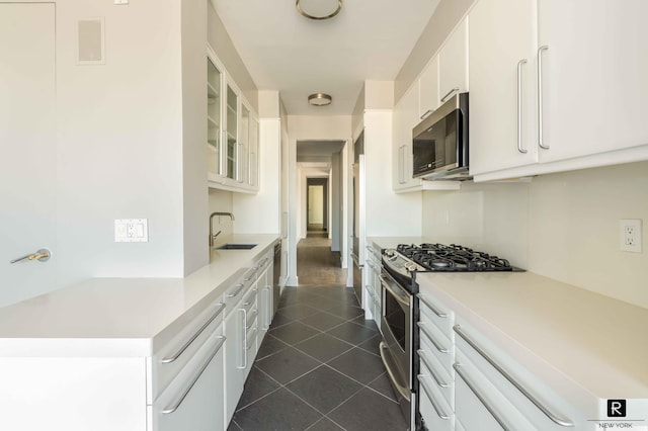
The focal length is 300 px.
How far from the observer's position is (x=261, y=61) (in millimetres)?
3100

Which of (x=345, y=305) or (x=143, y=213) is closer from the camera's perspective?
(x=143, y=213)

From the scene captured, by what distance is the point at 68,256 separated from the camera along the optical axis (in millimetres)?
1531

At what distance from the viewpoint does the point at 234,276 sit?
1656 mm

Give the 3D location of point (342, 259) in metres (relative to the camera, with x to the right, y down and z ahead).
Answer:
(0.38, 0.89, 6.04)

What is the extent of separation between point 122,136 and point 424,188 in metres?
2.11

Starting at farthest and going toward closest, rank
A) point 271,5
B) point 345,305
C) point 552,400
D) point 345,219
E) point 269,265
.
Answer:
1. point 345,219
2. point 345,305
3. point 269,265
4. point 271,5
5. point 552,400

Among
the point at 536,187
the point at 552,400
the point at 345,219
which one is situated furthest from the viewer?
the point at 345,219

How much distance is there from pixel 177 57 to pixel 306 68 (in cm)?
198

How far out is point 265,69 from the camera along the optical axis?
3285mm

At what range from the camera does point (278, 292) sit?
368cm

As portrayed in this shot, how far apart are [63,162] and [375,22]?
2371mm

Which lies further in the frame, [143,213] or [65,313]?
[143,213]

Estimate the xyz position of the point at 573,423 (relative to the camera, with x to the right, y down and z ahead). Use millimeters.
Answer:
(552, 460, 659)

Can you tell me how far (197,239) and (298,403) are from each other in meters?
1.23

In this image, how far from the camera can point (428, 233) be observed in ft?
10.3

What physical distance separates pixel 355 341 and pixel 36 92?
9.31 ft

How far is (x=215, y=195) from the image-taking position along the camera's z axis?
10.5 ft

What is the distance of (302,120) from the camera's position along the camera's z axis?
4941 mm

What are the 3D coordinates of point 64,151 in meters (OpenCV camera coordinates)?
(-1.33, -0.33, 1.52)

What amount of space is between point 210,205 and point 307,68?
182cm

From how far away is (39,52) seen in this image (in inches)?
60.6

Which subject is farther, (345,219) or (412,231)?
(345,219)
